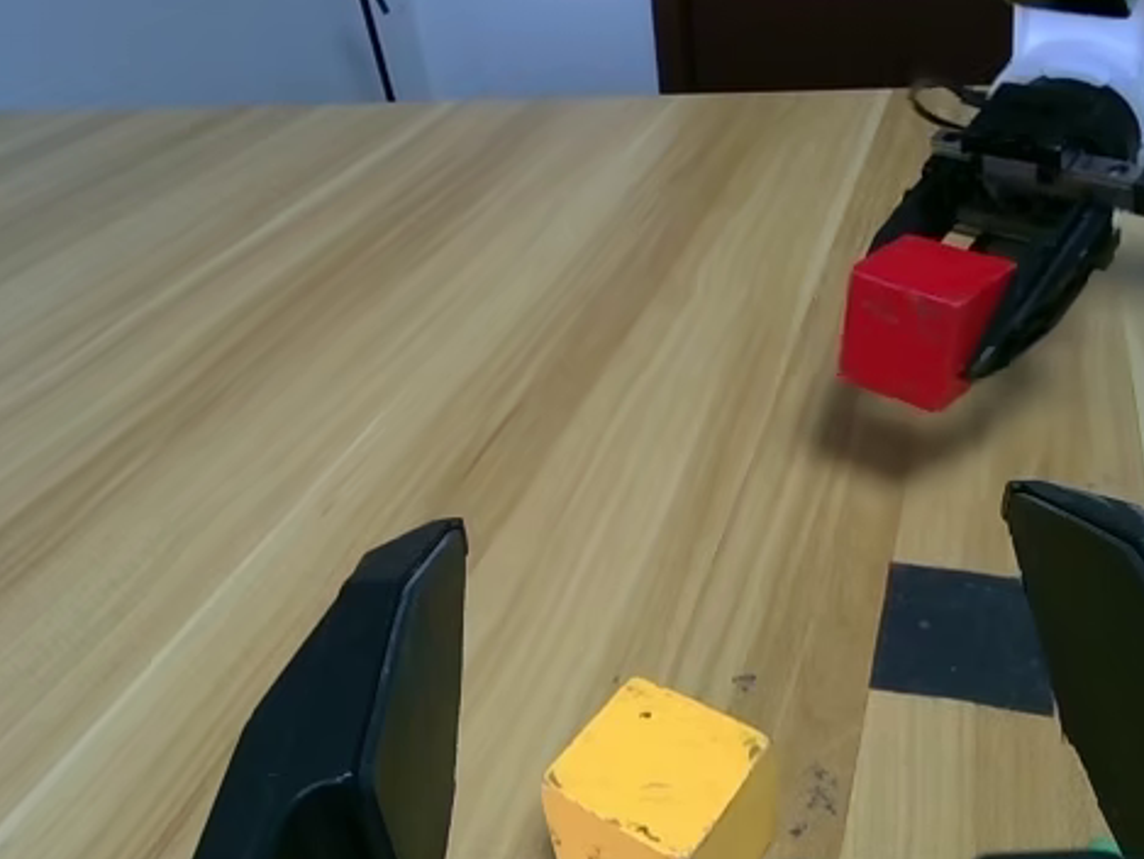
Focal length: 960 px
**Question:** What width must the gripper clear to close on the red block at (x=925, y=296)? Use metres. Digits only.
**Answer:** 0.043

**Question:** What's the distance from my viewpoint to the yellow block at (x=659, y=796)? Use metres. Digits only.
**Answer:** 0.209

